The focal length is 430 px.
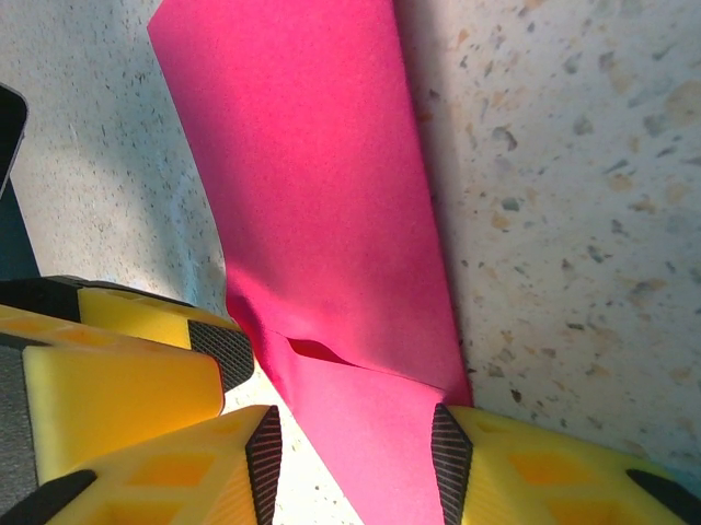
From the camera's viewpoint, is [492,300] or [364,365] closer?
[492,300]

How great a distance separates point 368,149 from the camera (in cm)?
8.5

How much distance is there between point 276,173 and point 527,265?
2.58 inches

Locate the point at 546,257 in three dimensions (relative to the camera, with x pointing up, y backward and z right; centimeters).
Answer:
(0.1, -6.8, 3.1)

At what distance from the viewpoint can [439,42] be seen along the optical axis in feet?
0.23

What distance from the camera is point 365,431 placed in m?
0.11

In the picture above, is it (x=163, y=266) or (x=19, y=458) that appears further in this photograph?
(x=163, y=266)

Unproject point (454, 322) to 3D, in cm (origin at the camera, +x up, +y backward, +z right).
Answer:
(-1.1, -8.4, 2.0)

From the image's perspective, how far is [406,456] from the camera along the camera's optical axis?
10.4 centimetres

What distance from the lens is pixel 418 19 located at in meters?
0.07

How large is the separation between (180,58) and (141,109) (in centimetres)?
4.8

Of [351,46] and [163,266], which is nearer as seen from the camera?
[351,46]

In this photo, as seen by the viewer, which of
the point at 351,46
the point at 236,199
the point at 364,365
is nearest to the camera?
the point at 351,46

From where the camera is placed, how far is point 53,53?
0.23 m

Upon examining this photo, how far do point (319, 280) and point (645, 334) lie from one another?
6.9 centimetres

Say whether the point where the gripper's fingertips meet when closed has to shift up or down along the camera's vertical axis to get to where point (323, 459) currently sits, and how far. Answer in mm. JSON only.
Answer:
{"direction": "down", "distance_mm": 26}

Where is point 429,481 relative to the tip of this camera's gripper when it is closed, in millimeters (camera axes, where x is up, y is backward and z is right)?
(-16, -7, 17)

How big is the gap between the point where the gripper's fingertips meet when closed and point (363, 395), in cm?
1.6

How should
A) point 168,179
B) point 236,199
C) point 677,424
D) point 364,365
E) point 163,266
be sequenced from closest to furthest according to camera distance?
point 677,424
point 364,365
point 236,199
point 168,179
point 163,266

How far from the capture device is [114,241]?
0.807 feet

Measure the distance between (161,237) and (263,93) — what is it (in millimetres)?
110

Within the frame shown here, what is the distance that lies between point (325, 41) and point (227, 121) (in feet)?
0.15

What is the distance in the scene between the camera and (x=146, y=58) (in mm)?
151

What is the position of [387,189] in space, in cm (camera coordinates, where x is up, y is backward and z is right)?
(1.5, -8.5, 0.7)

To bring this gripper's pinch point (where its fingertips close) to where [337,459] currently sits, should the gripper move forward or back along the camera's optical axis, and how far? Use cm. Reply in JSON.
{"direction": "forward", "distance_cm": 3.6}

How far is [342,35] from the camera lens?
0.08m

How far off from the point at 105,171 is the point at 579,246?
9.11 inches
